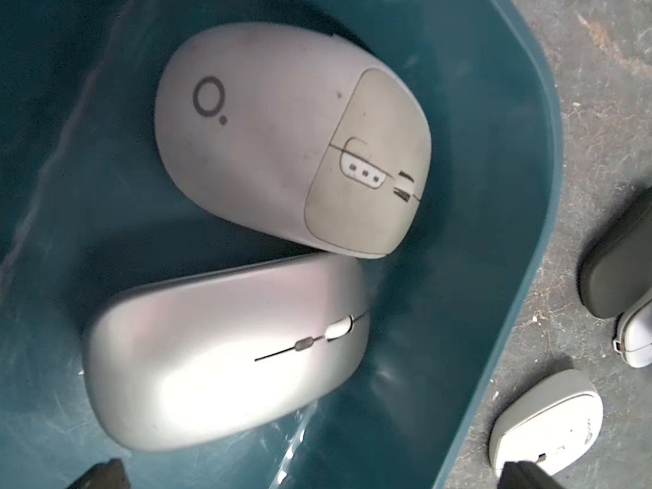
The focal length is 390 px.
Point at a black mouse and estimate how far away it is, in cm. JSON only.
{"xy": [627, 259], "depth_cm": 26.3}
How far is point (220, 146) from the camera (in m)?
0.12
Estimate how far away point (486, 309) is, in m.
0.15
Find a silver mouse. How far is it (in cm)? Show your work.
Pixel: (213, 352)
Opposite edges: (85, 381), (368, 326)
Size in the image = √((368 − 85)² + (381 − 326)²) = 288 px
True size ≈ 10.7 cm
Depth = focal length × true size ÷ size in the image = 390 × 10.7 ÷ 288 = 14.5 cm
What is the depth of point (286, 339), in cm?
14.3
